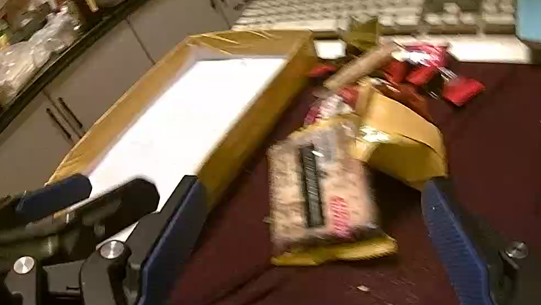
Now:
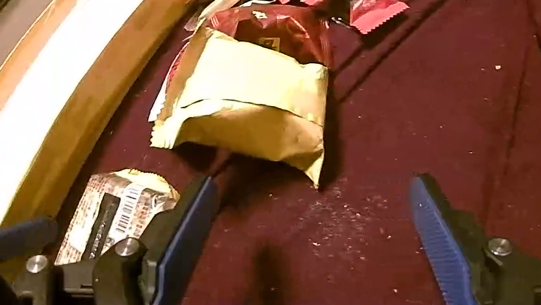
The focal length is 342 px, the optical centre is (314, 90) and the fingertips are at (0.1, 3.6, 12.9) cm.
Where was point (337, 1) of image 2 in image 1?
[432, 80]
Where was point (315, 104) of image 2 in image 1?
[441, 148]
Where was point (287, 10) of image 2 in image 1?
[402, 87]
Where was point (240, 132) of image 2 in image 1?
[403, 160]
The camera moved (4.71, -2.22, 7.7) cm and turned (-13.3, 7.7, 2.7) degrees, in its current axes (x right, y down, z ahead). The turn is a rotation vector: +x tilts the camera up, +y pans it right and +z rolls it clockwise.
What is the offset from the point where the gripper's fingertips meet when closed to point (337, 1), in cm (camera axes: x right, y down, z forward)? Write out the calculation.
Match in image 1: (432, 80)
Lens distortion: too large to triangulate
Estimated depth ≈ 20.6 cm
Right of the camera = (x - centre x) · depth / focal length = (337 - 314) · 20.6 / 342 = 1.4 cm
Down from the camera = (y - centre y) · depth / focal length = (1 - 90) · 20.6 / 342 = -5.4 cm
Offset = (right, down, depth) - fingertips = (1.4, -5.4, 20.6) - (0.1, 3.6, 12.9) = (1.3, -9.0, 7.7) cm
Between the fingers? no
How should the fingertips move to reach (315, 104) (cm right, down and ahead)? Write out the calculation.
Match in image 1: (441, 148)
Lens distortion: too large to triangulate
Estimated depth ≈ 14.8 cm
Right of the camera = (x - centre x) · depth / focal length = (315 - 314) · 14.8 / 342 = 0.0 cm
Down from the camera = (y - centre y) · depth / focal length = (104 - 90) · 14.8 / 342 = 0.6 cm
Offset = (right, down, depth) - fingertips = (0.0, 0.6, 14.8) - (0.1, 3.6, 12.9) = (-0.1, -3.0, 1.9) cm
Between the fingers? no
